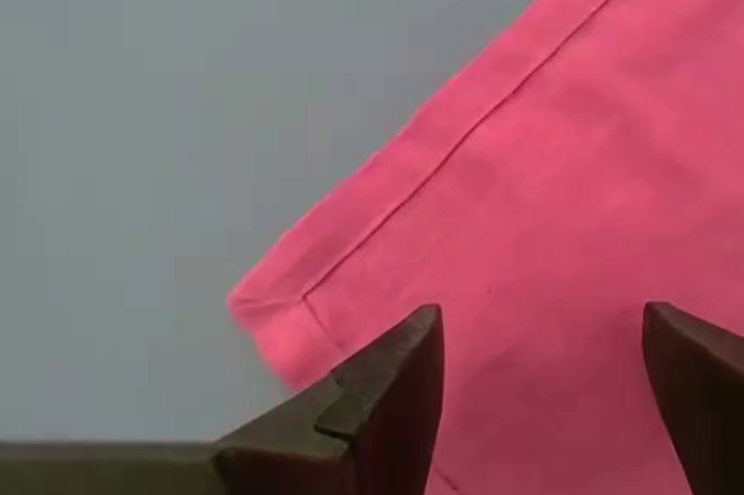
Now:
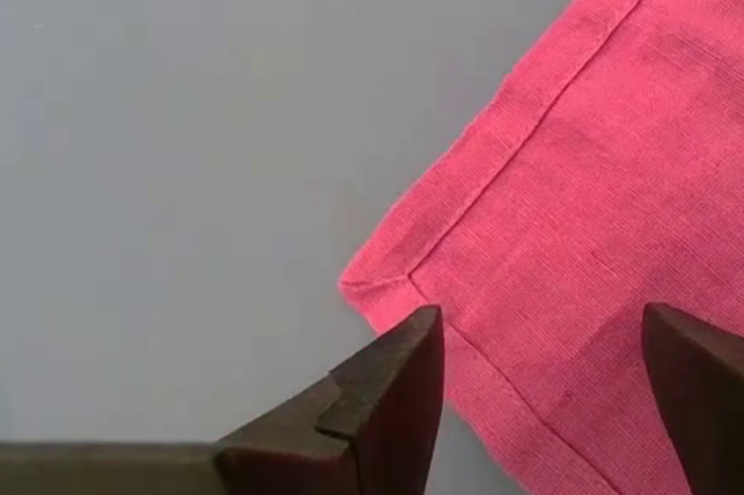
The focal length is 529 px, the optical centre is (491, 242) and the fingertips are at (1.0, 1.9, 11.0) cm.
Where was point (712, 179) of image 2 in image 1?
[611, 224]
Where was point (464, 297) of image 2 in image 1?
[360, 321]
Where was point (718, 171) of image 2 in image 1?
[617, 218]
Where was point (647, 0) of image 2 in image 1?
[562, 51]
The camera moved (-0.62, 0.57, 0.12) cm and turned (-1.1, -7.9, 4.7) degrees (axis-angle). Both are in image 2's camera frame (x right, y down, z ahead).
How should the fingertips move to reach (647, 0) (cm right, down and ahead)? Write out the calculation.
Same point in image 1: (562, 51)
Lens distortion: small
With the camera's turn undone = (562, 51) rotated by (1.1, 7.9, -4.7) degrees = (622, 26)
Disparity in y = 26 − 0 = 26 px
Pixels from centre = 26 − 242 = -216 px
Depth = (focal length × move down − pixels from centre × move ahead) ÷ disparity = (529 × 0.57 − (-216) × 0.12) ÷ 26 = (301.53 − (-25.92)) ÷ 26 = 327.45 ÷ 26 = 12.6 cm
Right of the camera = (x − centre x) × depth ÷ focal length = (647 − 491) × 12.6 ÷ 529 = 3.7 cm
Down from the camera = (y − centre y) × depth ÷ focal length = (0 − 242) × 12.6 ÷ 529 = -5.8 cm
Offset = (right, down, depth) − fingertips = (3.7, -5.8, 12.6) − (1.0, 1.9, 11.0) = (2.7, -7.7, 1.6) cm
Would the fingertips close on that exact spot? no
